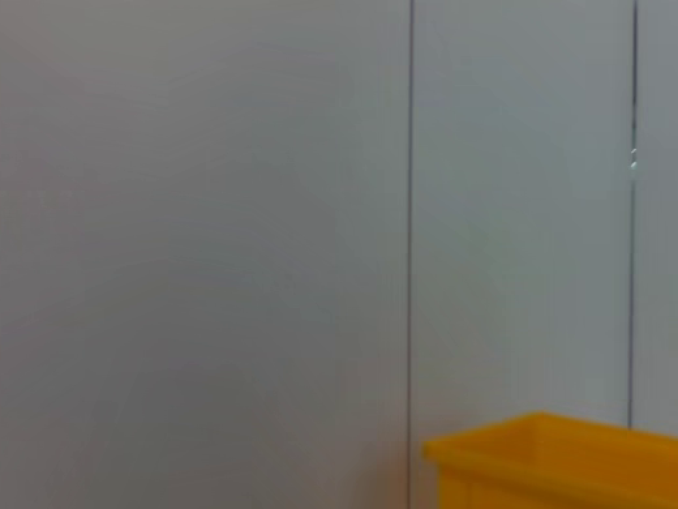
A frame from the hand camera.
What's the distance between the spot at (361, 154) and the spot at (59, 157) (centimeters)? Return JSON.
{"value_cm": 21.8}
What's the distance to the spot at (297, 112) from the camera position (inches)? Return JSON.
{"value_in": 19.6}
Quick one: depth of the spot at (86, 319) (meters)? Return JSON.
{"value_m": 0.399}
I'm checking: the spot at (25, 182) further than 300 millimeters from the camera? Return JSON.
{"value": true}
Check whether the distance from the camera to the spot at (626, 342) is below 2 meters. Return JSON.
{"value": true}
